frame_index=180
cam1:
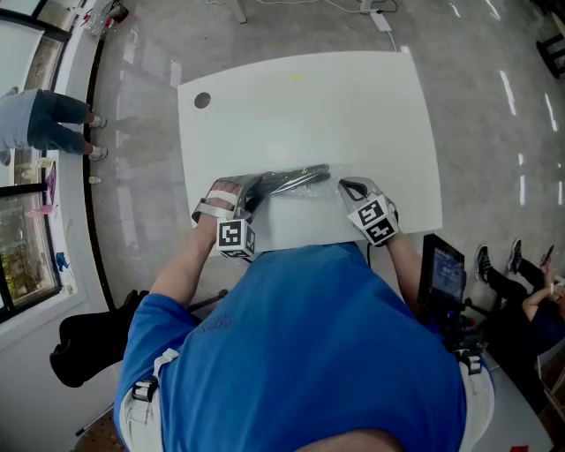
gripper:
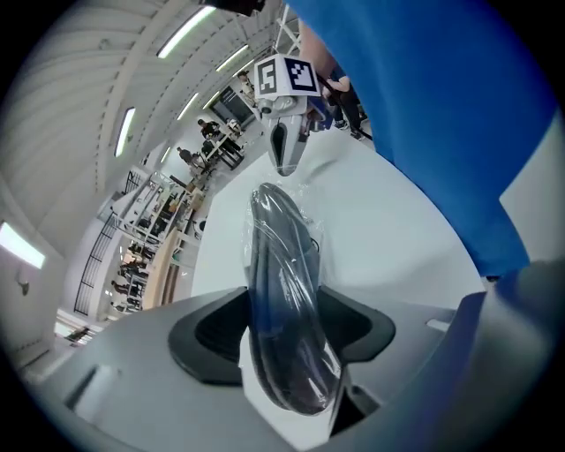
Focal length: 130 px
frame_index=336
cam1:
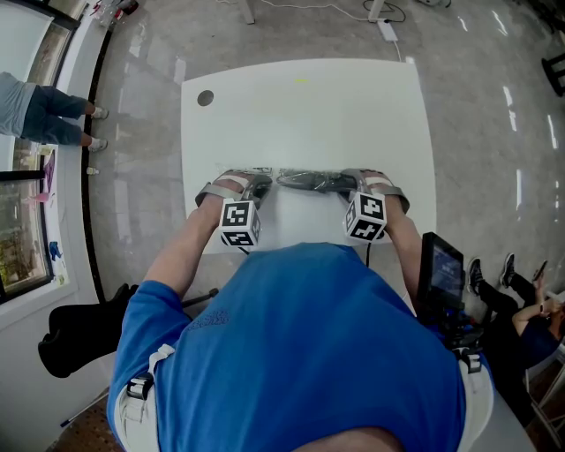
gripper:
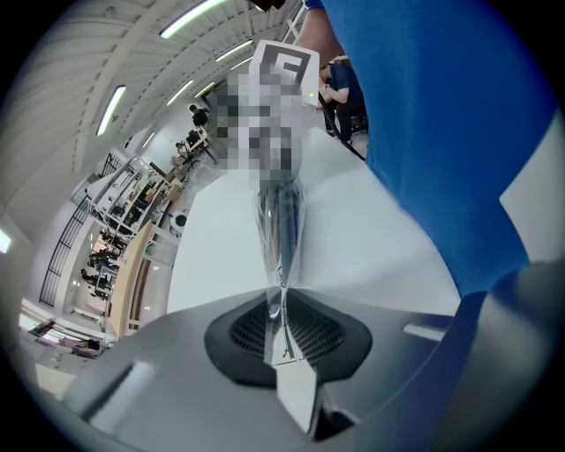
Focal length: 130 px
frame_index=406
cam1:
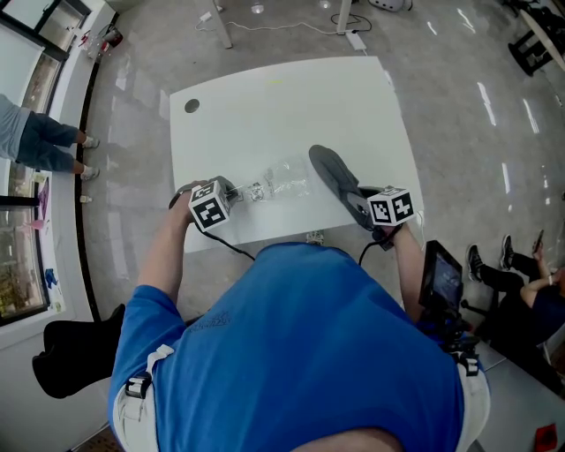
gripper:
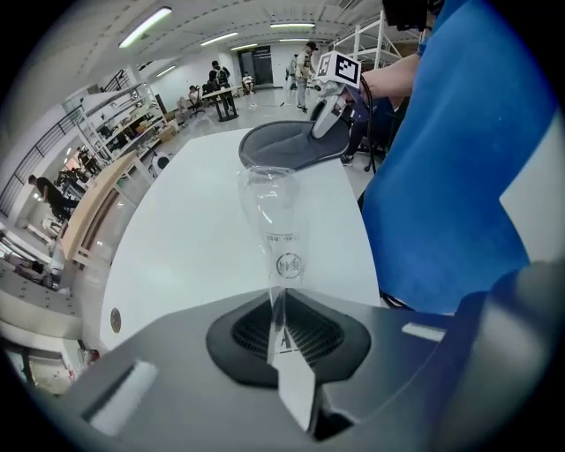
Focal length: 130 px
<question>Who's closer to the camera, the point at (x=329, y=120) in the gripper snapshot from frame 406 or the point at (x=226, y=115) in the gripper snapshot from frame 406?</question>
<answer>point at (x=329, y=120) in the gripper snapshot from frame 406</answer>
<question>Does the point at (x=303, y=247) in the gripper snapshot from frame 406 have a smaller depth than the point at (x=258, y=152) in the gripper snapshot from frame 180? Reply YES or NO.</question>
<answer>YES</answer>
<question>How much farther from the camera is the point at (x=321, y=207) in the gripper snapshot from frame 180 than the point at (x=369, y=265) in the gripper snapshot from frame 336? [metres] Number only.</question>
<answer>0.068</answer>
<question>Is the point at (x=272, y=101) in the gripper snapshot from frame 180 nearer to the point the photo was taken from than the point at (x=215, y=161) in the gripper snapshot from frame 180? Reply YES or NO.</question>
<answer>YES</answer>
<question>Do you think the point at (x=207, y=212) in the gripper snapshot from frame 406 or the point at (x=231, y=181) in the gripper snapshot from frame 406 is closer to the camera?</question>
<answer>point at (x=207, y=212) in the gripper snapshot from frame 406</answer>
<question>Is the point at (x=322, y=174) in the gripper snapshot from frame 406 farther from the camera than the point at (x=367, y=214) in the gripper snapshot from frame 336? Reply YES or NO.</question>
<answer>YES</answer>
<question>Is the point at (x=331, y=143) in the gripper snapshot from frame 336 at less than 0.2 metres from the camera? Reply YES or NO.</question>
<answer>NO</answer>
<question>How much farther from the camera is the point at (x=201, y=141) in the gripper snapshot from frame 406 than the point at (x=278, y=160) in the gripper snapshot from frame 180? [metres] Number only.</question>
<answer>0.233</answer>
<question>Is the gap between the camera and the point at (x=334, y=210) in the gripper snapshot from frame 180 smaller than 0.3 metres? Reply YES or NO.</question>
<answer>YES</answer>
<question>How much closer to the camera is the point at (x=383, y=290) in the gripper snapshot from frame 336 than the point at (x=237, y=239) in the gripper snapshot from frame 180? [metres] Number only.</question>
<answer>0.204</answer>
